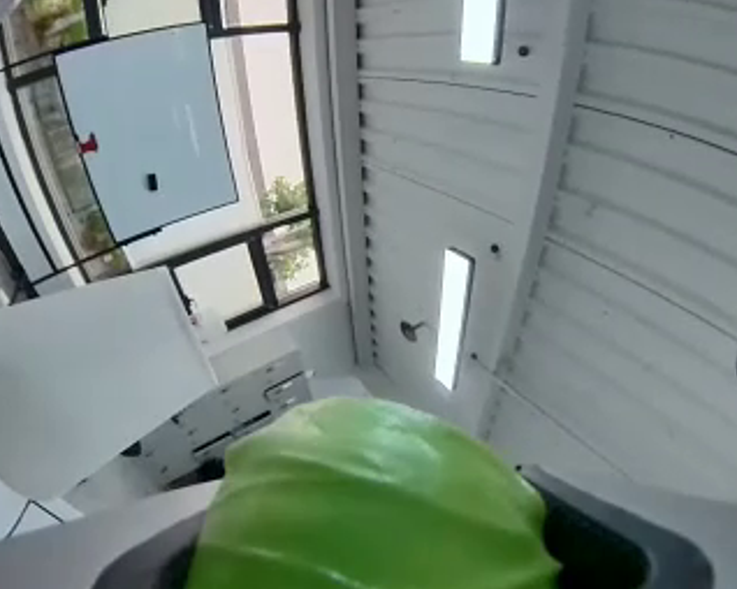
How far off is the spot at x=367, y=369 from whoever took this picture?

4.60 meters

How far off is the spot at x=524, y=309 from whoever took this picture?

2.12 meters

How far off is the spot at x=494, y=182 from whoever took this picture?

1.96 meters

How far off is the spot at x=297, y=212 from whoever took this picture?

3.40 meters

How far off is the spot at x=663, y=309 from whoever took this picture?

1.36 meters

